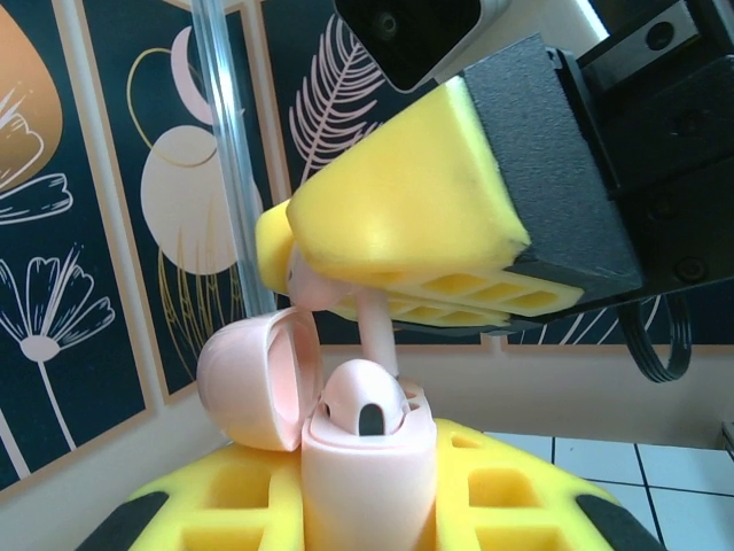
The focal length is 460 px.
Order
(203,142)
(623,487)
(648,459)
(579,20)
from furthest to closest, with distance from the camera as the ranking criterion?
1. (203,142)
2. (648,459)
3. (623,487)
4. (579,20)

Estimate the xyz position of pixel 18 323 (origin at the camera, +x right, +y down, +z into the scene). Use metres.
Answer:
(-0.392, 0.051, 0.509)

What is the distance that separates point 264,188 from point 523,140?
0.80 metres

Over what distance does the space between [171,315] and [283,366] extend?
2.249ft

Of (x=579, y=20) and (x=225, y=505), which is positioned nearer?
(x=225, y=505)

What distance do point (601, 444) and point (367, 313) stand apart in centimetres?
64.9

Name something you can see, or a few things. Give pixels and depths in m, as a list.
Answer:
- pale pink case (367,471): 0.068 m
- pale pink earbud (377,327): 0.080 m

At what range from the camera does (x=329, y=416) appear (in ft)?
0.26

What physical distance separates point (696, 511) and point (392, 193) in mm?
582

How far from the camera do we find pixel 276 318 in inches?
3.25

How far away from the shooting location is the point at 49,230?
1.788 feet

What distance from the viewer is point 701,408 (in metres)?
0.62

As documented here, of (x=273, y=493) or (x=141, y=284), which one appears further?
(x=141, y=284)

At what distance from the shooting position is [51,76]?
0.56m

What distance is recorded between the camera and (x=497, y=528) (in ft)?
0.21

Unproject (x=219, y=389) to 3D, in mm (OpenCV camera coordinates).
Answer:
(-25, 19, 77)

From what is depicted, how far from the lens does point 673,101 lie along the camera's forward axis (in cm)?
10.0

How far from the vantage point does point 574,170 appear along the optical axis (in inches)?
3.29
